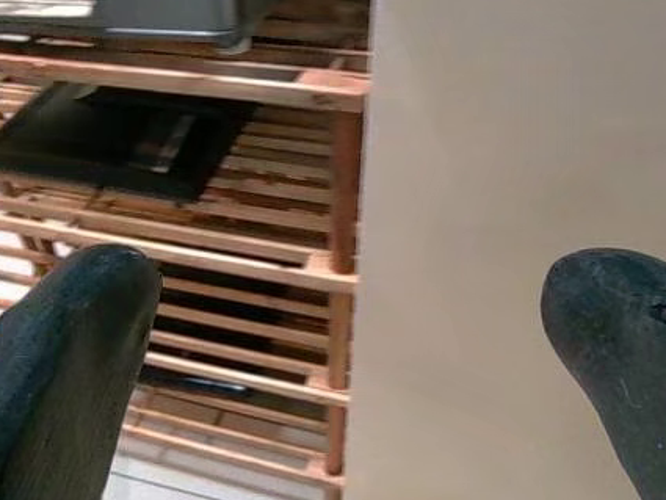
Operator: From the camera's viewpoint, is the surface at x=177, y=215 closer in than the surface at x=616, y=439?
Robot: Nope.
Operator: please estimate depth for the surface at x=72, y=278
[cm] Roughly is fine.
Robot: 8 cm.
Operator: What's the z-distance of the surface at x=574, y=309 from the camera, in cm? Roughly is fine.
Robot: 10 cm.
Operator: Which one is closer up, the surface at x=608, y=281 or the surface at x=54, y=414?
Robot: The surface at x=54, y=414.
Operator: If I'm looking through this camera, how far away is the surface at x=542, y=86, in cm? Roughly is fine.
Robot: 37 cm.
